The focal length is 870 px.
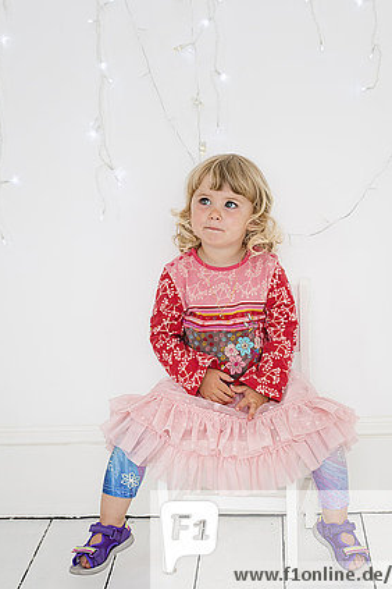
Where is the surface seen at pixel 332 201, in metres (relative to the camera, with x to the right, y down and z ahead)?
(0.36, -0.24, 2.25)

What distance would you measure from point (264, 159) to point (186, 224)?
0.89ft

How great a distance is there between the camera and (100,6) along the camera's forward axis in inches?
85.8

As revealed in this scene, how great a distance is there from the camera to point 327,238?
2270 millimetres

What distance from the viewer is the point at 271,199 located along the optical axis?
2.16 meters

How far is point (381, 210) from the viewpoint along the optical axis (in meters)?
2.26

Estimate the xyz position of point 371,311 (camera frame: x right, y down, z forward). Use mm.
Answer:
(466, 44, 2305)

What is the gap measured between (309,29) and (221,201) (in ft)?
1.67

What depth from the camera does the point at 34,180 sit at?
226 centimetres

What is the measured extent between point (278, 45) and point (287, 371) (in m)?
0.82

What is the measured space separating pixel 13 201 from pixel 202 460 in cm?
85

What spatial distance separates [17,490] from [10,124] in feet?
3.19

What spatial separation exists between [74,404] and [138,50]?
945mm

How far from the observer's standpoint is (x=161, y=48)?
220 centimetres

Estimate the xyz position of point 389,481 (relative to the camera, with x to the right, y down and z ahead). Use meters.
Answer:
(0.52, 0.50, 2.35)

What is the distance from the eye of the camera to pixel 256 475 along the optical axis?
193 cm

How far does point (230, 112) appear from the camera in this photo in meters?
2.22

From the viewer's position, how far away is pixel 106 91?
2.22 m
